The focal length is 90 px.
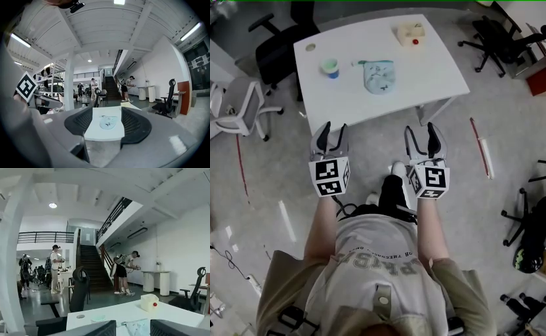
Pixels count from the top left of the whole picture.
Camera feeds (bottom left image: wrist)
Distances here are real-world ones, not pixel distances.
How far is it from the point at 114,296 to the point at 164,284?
5.157 ft

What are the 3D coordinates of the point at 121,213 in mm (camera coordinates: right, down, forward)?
(521, -1360, 3164)

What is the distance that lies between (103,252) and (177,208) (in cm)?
385.3

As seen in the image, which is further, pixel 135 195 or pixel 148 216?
pixel 148 216

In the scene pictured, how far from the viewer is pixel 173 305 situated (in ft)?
3.82

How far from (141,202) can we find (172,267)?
6.773 feet

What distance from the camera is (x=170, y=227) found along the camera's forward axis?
2566 mm

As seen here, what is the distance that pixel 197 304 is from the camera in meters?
0.88

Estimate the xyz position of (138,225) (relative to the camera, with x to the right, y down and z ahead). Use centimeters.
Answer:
(127.1, -110.4, 350.9)

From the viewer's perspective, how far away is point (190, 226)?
1879mm

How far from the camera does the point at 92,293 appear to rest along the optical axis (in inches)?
118.96

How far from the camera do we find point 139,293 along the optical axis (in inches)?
106.42

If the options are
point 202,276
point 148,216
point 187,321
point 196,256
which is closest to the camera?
point 187,321

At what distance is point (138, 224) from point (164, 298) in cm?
284.7

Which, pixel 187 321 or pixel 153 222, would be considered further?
pixel 153 222

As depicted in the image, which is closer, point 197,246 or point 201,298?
point 201,298

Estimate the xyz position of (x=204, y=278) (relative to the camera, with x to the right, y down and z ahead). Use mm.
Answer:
(2321, 484, 1299)

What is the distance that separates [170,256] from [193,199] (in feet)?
5.79

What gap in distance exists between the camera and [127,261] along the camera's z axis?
2744 mm

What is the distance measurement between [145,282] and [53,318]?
2.89 metres

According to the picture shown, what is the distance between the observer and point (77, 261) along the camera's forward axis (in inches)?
123.59

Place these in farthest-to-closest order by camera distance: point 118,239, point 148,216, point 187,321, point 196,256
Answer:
point 118,239 → point 148,216 → point 196,256 → point 187,321

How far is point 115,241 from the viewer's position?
545.2 cm
